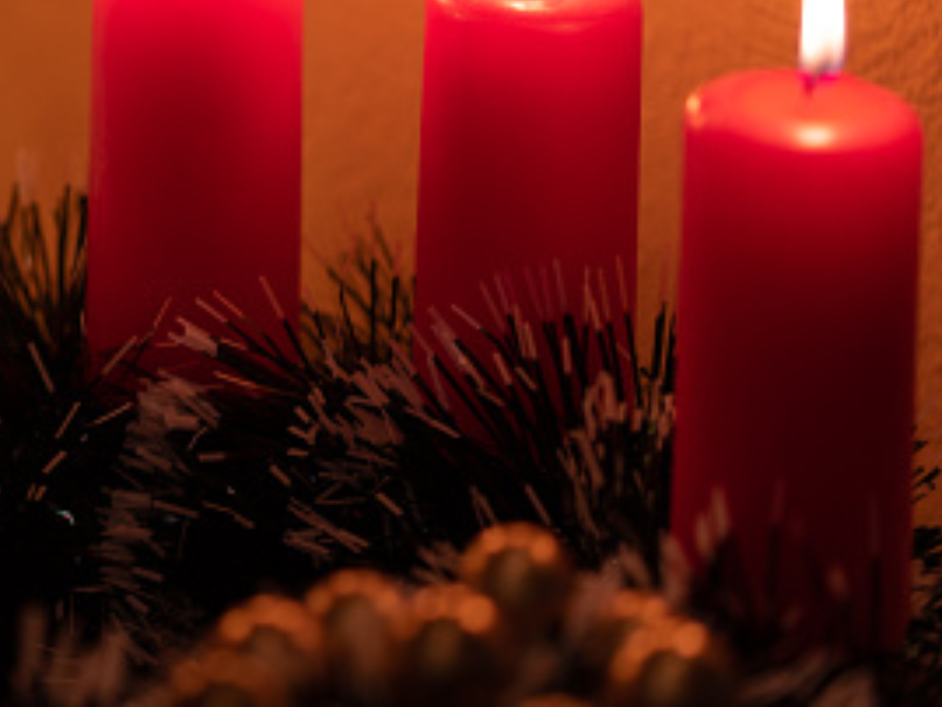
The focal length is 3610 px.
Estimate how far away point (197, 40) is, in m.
0.86
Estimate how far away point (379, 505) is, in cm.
83.2
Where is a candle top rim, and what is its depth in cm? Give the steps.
Location: (803, 110)
Opposite edges: (684, 103), (922, 127)
Size in pixels = sqrt((922 - 684)**2 + (127 - 103)**2) = 239 px
Actual size ~ 4.8 cm
Distance = focal length * actual size / size in pixels = 3610 * 4.8 / 239 = 72.5 cm
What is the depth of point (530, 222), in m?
0.84
